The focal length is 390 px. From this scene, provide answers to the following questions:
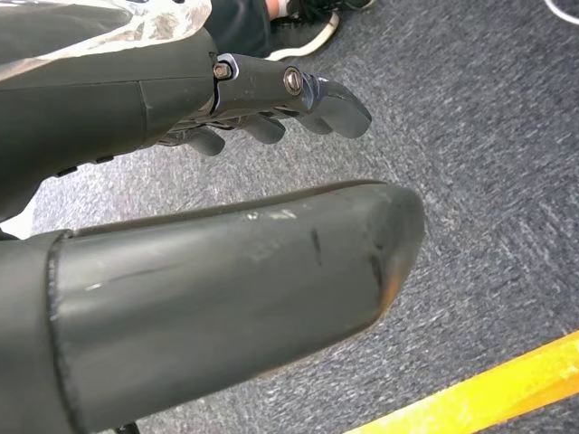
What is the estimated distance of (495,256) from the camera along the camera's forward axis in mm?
582

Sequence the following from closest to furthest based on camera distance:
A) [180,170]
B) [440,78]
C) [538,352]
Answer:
1. [538,352]
2. [440,78]
3. [180,170]

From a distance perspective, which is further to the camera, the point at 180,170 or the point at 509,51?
the point at 180,170

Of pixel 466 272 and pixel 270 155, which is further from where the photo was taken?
pixel 270 155

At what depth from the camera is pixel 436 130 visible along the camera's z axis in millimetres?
690

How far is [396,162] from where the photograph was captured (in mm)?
712

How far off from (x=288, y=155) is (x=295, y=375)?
449 millimetres

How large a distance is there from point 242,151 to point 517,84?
1.880ft

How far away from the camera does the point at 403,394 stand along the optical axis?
1.945 feet

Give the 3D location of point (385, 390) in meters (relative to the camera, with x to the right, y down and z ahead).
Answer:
(0.146, 0.265, 0.608)

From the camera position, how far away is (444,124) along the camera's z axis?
2.252 feet

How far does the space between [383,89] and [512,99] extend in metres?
0.227

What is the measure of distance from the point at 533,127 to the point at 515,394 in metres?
0.384

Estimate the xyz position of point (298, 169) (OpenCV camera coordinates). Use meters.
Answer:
(0.018, -0.101, 0.833)

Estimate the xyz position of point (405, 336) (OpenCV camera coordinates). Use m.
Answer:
(0.178, 0.185, 0.615)

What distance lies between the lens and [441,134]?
0.683 meters

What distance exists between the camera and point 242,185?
90.9 cm

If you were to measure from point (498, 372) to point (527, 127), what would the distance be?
0.365 metres

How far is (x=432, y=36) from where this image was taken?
751 millimetres

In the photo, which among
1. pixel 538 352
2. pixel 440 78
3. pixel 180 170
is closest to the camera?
pixel 538 352

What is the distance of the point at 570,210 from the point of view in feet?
1.815

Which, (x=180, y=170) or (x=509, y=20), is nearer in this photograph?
(x=509, y=20)

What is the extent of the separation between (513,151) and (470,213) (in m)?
0.114
